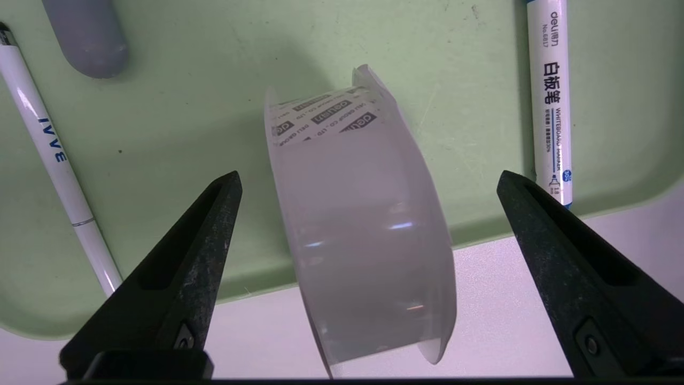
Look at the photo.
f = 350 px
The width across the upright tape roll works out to 3.8cm.
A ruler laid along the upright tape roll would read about 8.0cm.
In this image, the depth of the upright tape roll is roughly 8.3cm.
